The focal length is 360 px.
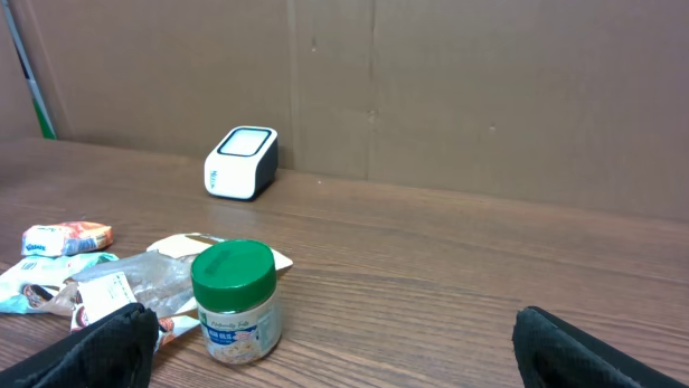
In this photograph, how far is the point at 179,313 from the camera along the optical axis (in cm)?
32.2

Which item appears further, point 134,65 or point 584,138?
point 134,65

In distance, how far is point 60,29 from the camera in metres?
0.766

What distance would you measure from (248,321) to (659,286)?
43.5 centimetres

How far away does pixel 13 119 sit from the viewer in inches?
35.28

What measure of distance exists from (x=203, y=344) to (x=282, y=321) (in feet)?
0.238

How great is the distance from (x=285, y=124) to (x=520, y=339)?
62.3 centimetres

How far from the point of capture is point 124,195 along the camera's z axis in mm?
595

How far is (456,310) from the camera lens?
0.363 metres

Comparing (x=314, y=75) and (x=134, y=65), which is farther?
(x=134, y=65)

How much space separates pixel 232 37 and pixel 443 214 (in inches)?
18.72

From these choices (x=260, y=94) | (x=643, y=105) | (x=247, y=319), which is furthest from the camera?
(x=260, y=94)

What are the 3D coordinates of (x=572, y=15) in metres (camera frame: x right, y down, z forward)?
(0.298, -0.235, 0.471)

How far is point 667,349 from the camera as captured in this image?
321 millimetres

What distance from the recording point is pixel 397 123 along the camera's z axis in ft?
1.982

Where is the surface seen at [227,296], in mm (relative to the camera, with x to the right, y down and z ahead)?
(-86, 76, 267)

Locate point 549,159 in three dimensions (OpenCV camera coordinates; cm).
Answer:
(31.3, -5.3, 55.1)

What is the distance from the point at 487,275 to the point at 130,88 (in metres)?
0.784

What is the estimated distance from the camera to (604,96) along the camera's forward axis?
0.496 m

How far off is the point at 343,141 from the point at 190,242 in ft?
1.092

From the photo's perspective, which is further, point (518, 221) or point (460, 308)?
point (518, 221)

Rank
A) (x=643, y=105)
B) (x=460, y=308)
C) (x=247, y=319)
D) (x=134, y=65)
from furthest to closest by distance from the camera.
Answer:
(x=134, y=65), (x=643, y=105), (x=460, y=308), (x=247, y=319)

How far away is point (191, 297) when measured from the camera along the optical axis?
0.334m
